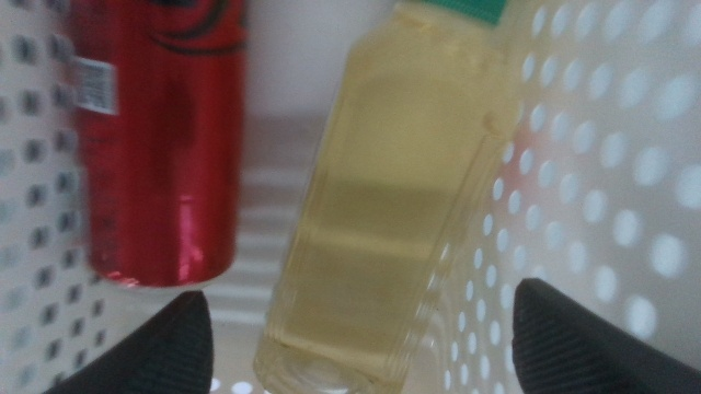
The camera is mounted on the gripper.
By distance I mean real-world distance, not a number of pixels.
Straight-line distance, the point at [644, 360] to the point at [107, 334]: 8.8 inches.
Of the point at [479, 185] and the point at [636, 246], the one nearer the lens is the point at [636, 246].
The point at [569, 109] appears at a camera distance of 7.0 inches.
